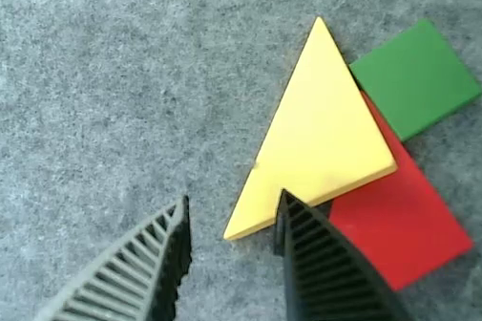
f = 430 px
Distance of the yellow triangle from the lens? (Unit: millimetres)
about 156 mm
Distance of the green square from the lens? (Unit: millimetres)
about 160 mm
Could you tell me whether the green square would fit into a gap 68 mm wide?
yes
